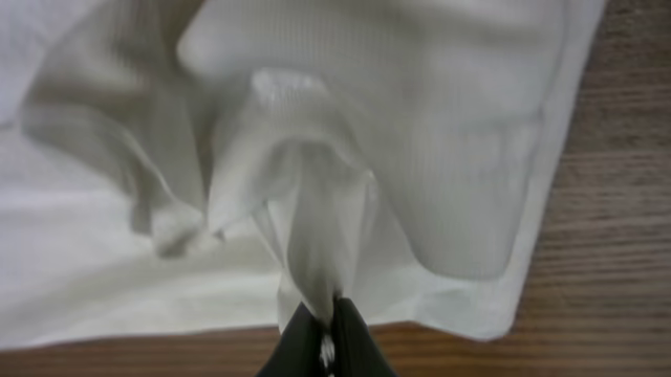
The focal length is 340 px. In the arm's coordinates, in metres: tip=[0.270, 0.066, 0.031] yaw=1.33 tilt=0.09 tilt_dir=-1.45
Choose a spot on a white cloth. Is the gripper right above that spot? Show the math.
White cloth: at (274, 153)
Where the gripper would land: (339, 242)
Gap right in the image ≈ -0.023 m
Gap up in the image ≈ 0.034 m
Image right, in the arm's axes = (cos(yaw), sin(yaw)) = (cos(1.33), sin(1.33)) = (0.238, 0.971)
Image up, in the arm's axes = (-sin(yaw), cos(yaw)) = (-0.971, 0.238)
Move = gap right · image right + gap up · image up = -0.023 · (0.238, 0.971) + 0.034 · (-0.971, 0.238) = (-0.038, -0.014) m
New position = tip + move = (0.270, 0.066) + (-0.038, -0.014) = (0.232, 0.052) m
Length of the move = √((-0.038)² + (-0.014)²) = 0.040 m
Lined up (within 0.02 m)? 0.040 ≥ 0.02, so no
